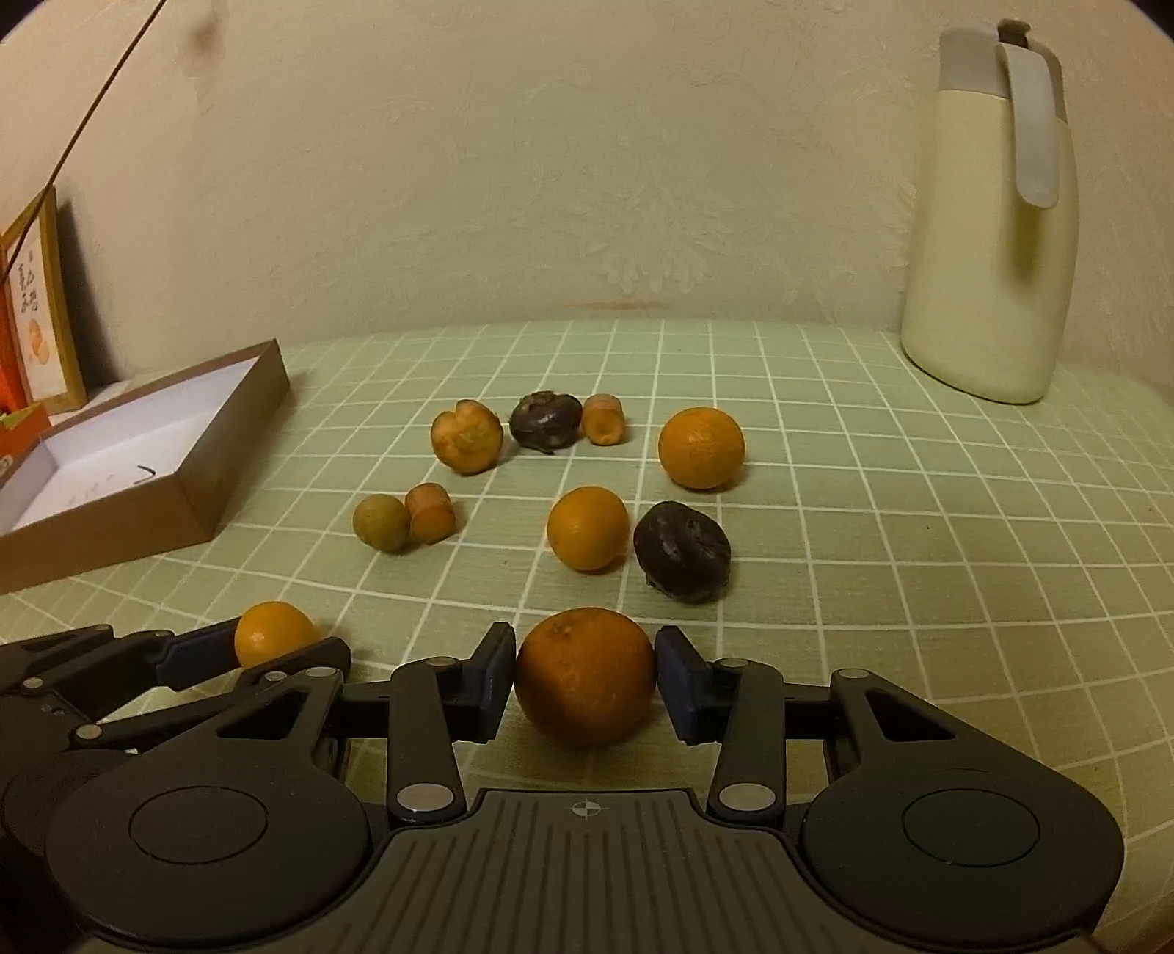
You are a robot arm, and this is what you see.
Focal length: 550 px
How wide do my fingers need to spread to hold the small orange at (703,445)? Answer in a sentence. A gripper closing on the small orange at (703,445) needs an opening of about 3.9 cm.
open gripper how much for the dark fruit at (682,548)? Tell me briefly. For the dark fruit at (682,548), the width is 3.8 cm.
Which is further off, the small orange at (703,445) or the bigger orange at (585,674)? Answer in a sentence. Out of the small orange at (703,445) and the bigger orange at (585,674), the one further from the camera is the small orange.
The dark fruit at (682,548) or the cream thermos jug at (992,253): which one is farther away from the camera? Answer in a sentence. In this photo, of the dark fruit at (682,548) and the cream thermos jug at (992,253), the more distant one is the cream thermos jug.
